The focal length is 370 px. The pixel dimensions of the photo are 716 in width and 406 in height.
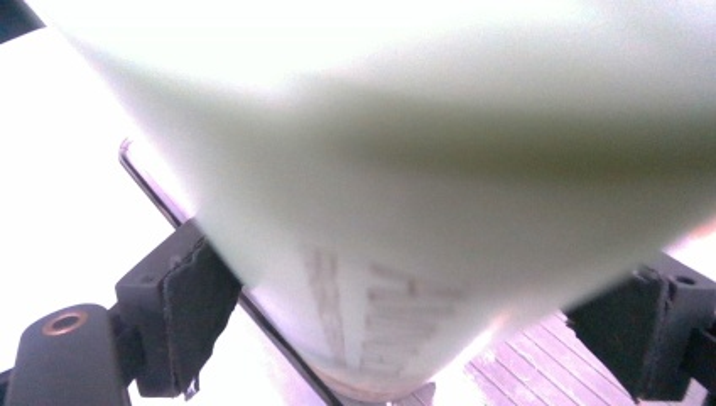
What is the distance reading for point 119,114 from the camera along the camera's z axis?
0.879ft

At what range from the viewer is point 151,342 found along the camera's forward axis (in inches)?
2.59

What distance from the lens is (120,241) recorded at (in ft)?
0.705

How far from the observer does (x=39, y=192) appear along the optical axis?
233mm

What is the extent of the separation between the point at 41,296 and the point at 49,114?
0.146 metres

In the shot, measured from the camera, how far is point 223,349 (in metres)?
0.184

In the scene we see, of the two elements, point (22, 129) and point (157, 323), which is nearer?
point (157, 323)

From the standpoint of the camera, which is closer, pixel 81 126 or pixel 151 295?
pixel 151 295

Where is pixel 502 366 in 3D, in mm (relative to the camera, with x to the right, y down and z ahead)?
(71, 80, 179)

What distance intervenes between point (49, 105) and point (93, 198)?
0.338ft

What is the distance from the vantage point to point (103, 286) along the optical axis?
0.201 m

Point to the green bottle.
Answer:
(423, 170)

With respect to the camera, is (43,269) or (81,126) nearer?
(43,269)

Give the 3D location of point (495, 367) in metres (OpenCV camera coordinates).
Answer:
(0.068, 0.081, 0.178)

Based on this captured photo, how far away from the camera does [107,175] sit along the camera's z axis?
0.240 m

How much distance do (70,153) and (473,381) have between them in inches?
11.36

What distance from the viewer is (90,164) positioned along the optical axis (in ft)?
0.800

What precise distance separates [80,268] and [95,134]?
10.4cm
